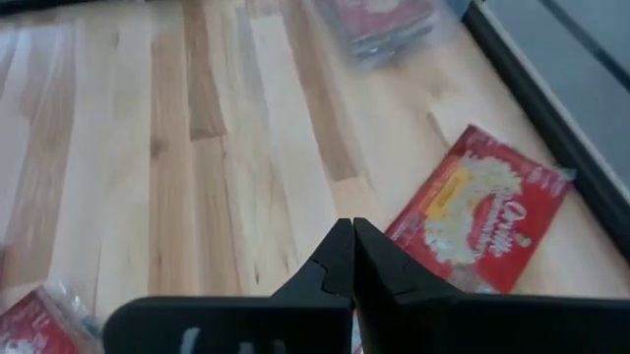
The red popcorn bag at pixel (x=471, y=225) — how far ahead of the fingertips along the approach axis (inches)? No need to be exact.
Looks like 6 in.
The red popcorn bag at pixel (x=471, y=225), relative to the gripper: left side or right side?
Should be right.
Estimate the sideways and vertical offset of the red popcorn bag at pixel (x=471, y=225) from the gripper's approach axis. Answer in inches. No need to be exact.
Move 5 in right and 3 in down.
